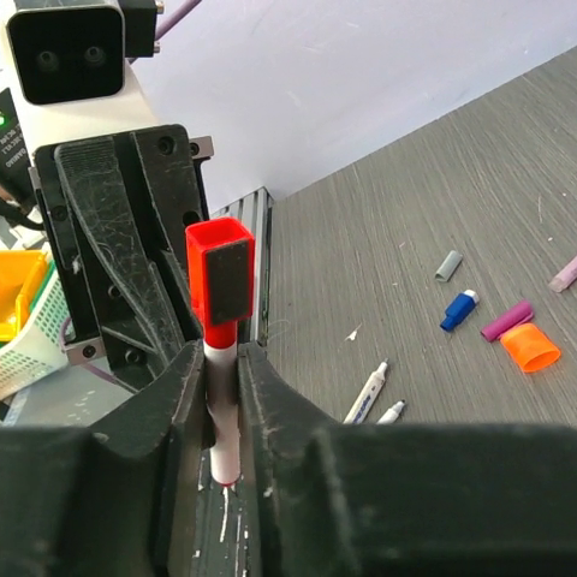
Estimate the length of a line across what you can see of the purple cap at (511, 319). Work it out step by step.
Real size ≈ 4.2 cm
Edge pixels: (484, 338), (531, 306)
Size in pixels = sqrt((531 - 484)^2 + (338 - 306)^2) = 57 px
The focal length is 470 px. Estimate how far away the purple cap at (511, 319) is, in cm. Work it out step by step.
Depth = focal length * real size / size in pixels = 470 * 4.2 / 57 = 34.6 cm
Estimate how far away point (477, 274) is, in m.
0.424
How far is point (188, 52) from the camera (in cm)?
66.1
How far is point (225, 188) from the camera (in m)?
0.806
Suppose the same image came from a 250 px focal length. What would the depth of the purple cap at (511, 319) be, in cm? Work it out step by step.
Depth = focal length * real size / size in pixels = 250 * 4.2 / 57 = 18.4 cm
